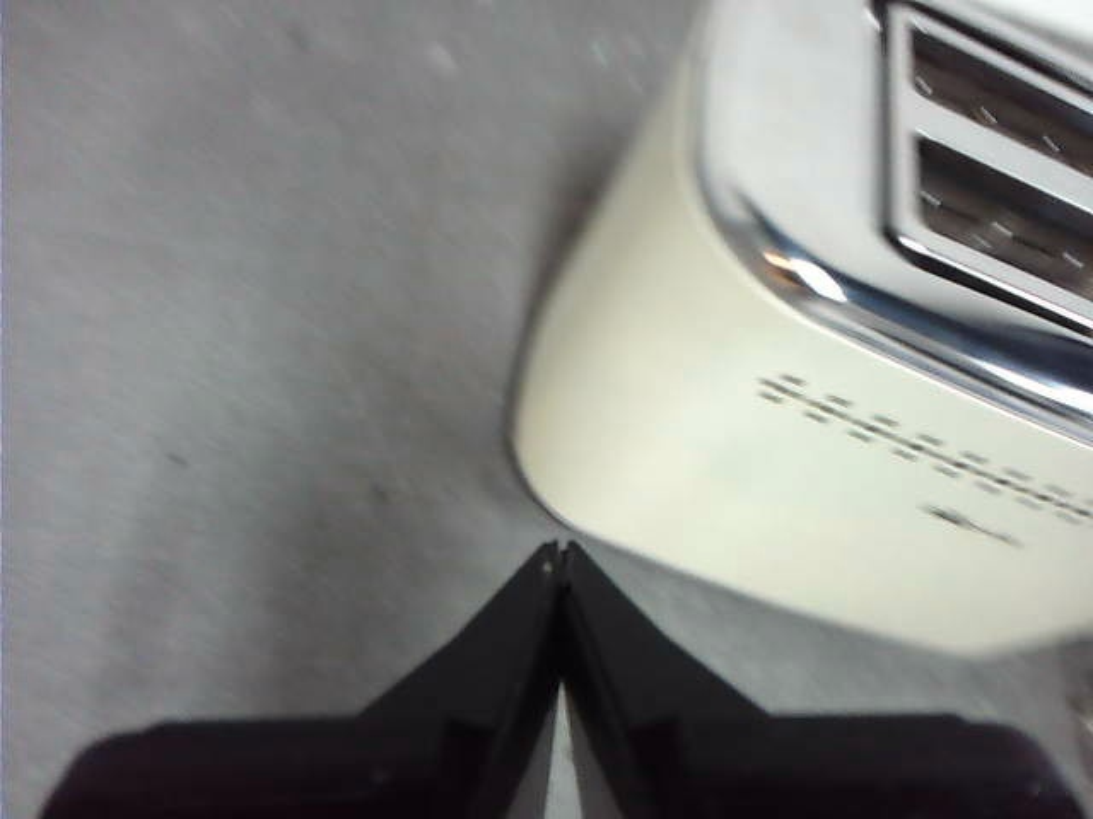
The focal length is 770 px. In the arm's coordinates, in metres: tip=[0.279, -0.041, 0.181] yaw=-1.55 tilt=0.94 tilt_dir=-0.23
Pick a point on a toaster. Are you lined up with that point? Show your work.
Toaster: at (806, 388)
Spot straight below the gripper: (407, 725)
Gap right in the picture ≈ 0.069 m
Gap up in the picture ≈ 0.058 m
Picture right, in the arm's axes = (cos(yaw), sin(yaw)) = (cos(-1.55), sin(-1.55)) = (0.021, -1.000)
Picture up, in the arm's axes = (-sin(yaw), cos(yaw)) = (1.000, 0.021)
Move = gap right * picture right + gap up * picture up = 0.069 * (0.021, -1.000) + 0.058 * (1.000, 0.021) = (0.059, -0.068) m
New position = tip + move = (0.279, -0.041) + (0.059, -0.068) = (0.338, -0.109) m
Length of the move = sqrt(0.059^2 + (-0.068)^2) = 0.090 m
Lined up (within 0.02 m)? 0.090 >= 0.02, so no
